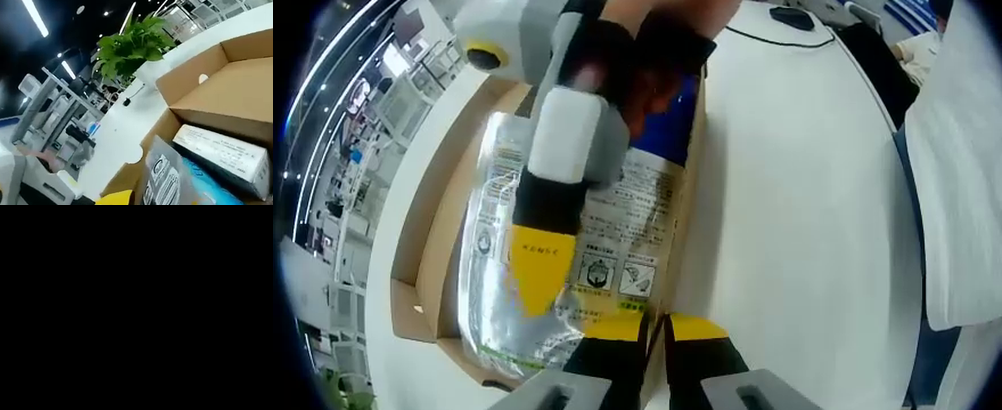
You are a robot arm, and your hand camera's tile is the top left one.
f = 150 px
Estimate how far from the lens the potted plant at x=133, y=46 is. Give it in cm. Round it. 54 centimetres from the camera.
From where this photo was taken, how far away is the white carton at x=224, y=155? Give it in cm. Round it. Depth: 10 centimetres.
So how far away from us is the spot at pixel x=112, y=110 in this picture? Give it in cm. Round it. It's 144 centimetres away.
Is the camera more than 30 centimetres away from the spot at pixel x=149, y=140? No.
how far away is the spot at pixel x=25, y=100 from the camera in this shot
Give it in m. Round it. The depth is 2.81 metres.
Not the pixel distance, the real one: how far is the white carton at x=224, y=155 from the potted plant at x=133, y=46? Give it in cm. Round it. roughly 52 centimetres
